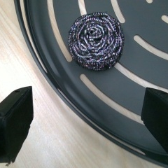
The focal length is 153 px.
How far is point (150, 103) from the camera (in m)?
0.09
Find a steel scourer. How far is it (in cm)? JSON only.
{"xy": [96, 40], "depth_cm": 14.9}
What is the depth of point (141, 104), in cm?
17.8
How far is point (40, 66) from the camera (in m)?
0.17
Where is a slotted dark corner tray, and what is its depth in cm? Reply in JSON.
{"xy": [147, 31], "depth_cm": 18.3}
